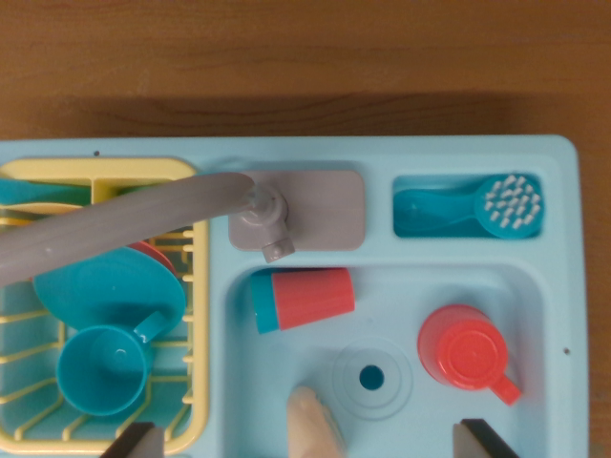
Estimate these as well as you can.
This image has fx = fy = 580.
Measured from the camera, the point at [513, 391] is 393 mm away.
The point at [234, 128] sits 479 mm from the camera.
From the viewpoint of this photo, the point at [514, 430] is 417 mm away.
The depth of the point at [584, 306] is 363 mm.
By my estimate, the point at [428, 422] is 425 mm from the camera.
The point at [187, 34] is at a depth of 485 mm.
From the lens, the point at [390, 157] is about 369 mm away.
